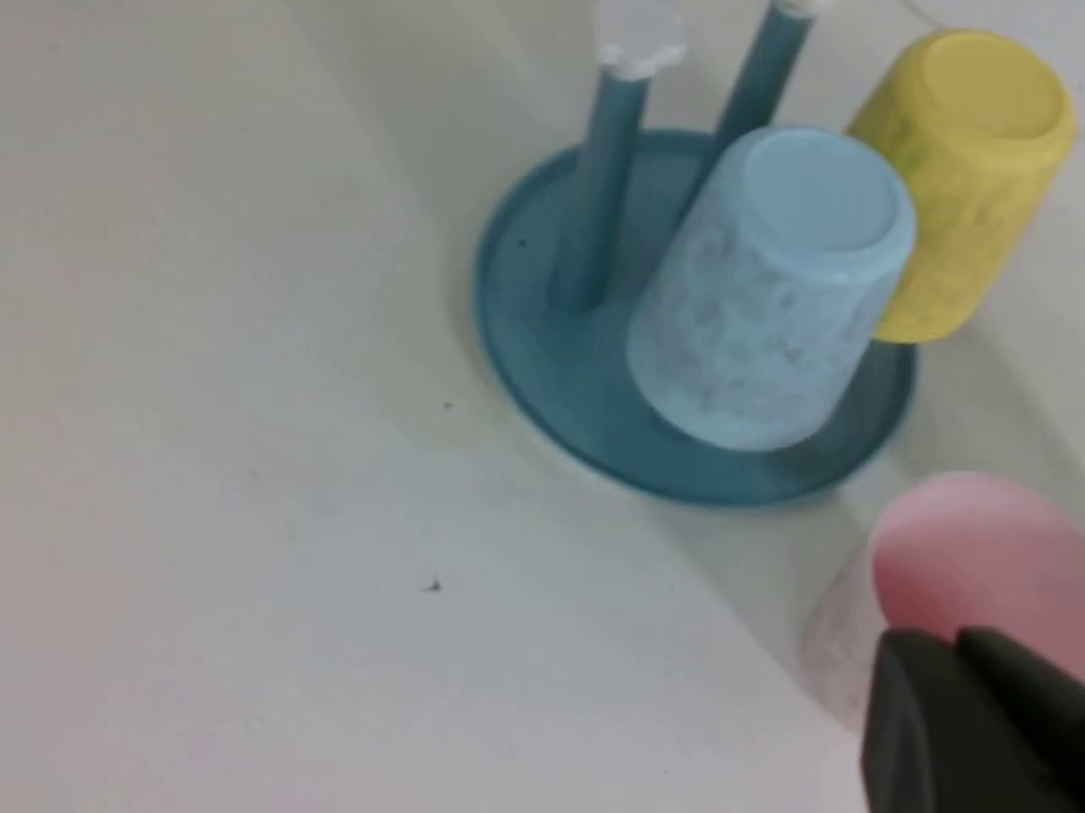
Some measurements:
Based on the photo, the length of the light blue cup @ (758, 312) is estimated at 10.6 centimetres.
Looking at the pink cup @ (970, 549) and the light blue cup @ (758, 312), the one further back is the pink cup.
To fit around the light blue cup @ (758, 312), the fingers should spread 6.6 centimetres.
